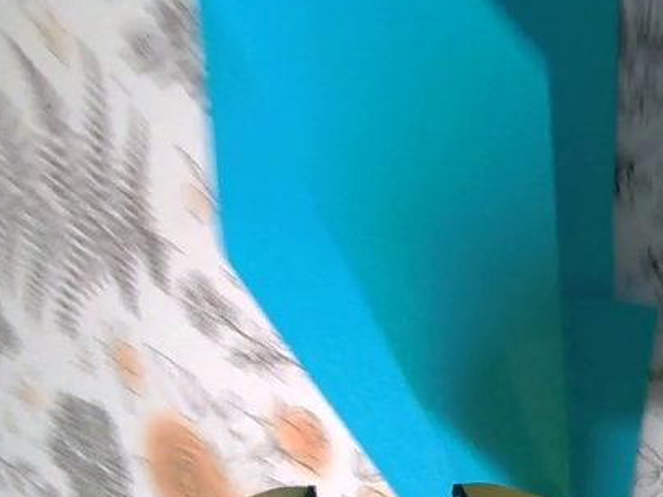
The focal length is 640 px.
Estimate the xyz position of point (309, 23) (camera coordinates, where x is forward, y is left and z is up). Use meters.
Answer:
(0.127, 0.004, 0.044)

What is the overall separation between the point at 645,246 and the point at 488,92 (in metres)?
0.037

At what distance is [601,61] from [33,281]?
0.208 meters

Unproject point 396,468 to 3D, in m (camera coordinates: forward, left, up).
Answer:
(0.142, -0.015, -0.049)

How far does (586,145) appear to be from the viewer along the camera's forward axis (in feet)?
0.336

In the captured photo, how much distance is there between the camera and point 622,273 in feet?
0.342

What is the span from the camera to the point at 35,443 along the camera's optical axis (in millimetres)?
269

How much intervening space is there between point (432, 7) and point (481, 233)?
0.132 ft

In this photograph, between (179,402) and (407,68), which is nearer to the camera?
(407,68)

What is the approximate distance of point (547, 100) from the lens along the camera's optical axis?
0.338 ft

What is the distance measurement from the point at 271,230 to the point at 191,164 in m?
0.033

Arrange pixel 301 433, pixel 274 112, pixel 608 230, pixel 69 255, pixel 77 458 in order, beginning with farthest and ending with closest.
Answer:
pixel 77 458 > pixel 69 255 > pixel 301 433 > pixel 274 112 > pixel 608 230

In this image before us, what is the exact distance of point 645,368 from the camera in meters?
0.105

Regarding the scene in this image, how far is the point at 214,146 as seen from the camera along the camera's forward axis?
16.1 centimetres

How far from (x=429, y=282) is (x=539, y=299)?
0.022 metres

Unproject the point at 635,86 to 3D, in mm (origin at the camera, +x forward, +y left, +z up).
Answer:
(98, -48, 25)

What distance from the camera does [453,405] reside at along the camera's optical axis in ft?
0.409

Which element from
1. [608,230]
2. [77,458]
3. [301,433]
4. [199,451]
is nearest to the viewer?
[608,230]

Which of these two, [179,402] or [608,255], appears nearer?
[608,255]

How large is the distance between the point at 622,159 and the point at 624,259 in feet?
0.055

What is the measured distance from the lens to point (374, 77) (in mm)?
120

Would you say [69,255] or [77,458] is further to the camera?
[77,458]

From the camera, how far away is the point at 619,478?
109 millimetres
